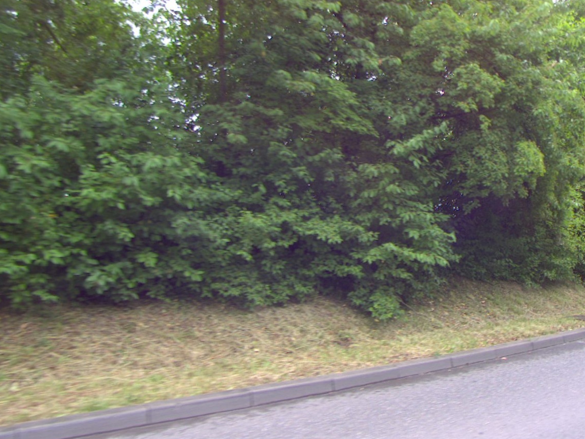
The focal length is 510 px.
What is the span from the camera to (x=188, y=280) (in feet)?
24.0

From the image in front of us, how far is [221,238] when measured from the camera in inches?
260

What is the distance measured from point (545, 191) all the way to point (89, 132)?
28.7 ft

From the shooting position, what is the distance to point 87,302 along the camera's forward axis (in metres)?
6.50

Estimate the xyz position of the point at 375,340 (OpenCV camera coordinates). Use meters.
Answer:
(1.18, 1.66, 7.12)

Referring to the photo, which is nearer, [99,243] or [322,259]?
[99,243]

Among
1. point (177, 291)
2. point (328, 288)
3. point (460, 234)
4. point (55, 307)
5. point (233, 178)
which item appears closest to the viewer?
point (55, 307)

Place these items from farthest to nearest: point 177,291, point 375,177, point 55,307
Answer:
point 375,177 → point 177,291 → point 55,307

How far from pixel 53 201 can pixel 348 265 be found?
4.39 m

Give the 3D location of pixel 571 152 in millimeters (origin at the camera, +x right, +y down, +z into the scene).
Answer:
(5218, -1192, 9634)

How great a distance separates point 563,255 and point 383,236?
6.06 m

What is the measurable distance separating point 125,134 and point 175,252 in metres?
1.65

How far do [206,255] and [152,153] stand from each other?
157 centimetres

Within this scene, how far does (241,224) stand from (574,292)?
9.88 meters

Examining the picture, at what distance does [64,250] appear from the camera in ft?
20.3

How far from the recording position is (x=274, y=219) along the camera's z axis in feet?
24.7

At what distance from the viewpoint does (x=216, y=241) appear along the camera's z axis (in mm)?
7158

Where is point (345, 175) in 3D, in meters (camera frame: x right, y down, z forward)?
(0.83, -0.65, 8.07)

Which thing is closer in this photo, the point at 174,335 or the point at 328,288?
the point at 174,335

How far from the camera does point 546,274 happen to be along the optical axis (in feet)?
40.6

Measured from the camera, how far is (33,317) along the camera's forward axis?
5992 millimetres

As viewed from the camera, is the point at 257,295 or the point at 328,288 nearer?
the point at 257,295

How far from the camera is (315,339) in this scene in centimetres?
715
